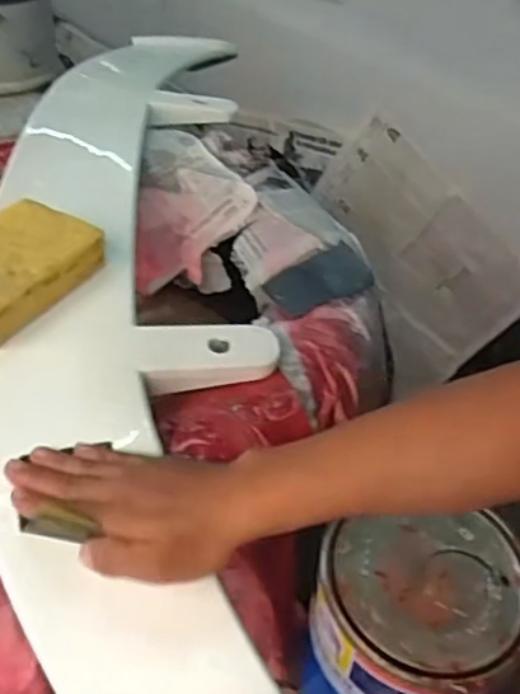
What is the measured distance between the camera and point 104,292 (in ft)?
2.19

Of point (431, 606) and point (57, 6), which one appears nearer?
point (431, 606)

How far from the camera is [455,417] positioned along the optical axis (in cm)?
45.9

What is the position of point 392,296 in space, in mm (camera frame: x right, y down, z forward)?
(306, -117, 1648)

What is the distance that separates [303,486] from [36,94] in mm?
1264

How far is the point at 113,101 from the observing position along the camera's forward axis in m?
1.02

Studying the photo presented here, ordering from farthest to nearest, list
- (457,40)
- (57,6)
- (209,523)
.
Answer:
(57,6) → (457,40) → (209,523)

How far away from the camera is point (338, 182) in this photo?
1.66 m

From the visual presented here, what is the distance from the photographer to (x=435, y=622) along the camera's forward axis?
529mm

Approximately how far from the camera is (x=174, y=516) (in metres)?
0.47

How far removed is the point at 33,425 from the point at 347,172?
1197 millimetres

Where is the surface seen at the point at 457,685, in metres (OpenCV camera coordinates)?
(0.133, 0.226, 0.501)

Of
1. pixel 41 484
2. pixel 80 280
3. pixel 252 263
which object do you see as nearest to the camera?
pixel 41 484

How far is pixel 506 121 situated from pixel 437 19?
0.876ft

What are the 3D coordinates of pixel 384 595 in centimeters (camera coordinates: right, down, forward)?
(9.1, 18.1, 54.0)

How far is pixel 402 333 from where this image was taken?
1.70m

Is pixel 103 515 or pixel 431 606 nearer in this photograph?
pixel 103 515

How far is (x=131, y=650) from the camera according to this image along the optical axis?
0.47 metres

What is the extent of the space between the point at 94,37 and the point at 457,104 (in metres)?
1.56

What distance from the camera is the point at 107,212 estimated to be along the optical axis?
0.82 metres

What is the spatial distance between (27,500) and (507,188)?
1.16 m

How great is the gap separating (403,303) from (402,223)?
0.20 metres

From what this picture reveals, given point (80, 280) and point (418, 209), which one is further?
point (418, 209)
